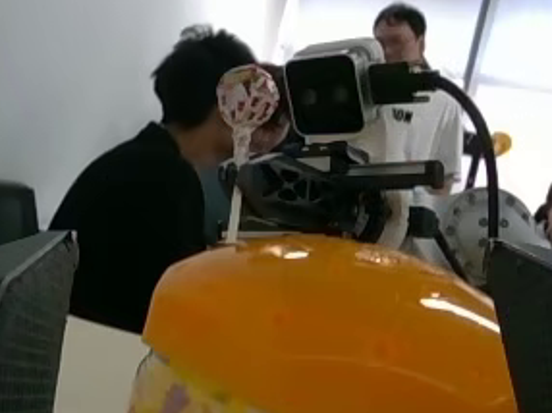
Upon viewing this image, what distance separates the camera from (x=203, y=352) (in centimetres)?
22.7

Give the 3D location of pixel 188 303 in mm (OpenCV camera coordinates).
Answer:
(-28, 31, 240)

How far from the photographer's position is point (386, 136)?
1.266 feet

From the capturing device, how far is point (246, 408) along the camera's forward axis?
0.214 metres

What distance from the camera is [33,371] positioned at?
0.082m

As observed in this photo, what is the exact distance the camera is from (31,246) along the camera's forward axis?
0.091m

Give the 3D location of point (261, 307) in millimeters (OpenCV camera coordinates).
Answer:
(-5, 30, 228)

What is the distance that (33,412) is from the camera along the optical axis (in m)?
0.081

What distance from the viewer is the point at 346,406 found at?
20.4cm

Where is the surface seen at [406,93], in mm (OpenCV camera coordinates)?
(64, -56, 390)

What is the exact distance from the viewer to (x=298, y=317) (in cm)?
22.3

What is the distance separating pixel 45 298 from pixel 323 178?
10.76 inches

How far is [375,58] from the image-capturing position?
0.394 meters
